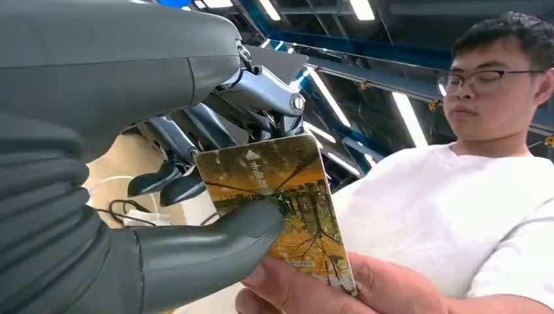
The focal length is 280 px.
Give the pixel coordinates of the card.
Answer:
[281,203]

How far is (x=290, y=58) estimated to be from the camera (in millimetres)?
523
